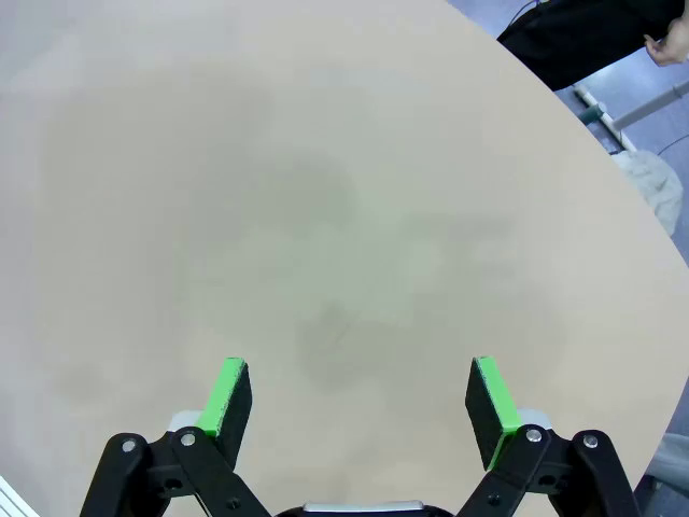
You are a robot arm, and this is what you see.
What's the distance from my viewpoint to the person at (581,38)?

69.7 cm

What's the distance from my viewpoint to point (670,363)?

31.6 cm

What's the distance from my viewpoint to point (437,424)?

26.4 cm

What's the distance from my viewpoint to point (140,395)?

23.1 cm

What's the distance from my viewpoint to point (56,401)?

21.7 cm

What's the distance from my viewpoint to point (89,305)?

23.1 cm

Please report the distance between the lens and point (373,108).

28.3 cm

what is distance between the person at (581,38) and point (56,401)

112.2 cm

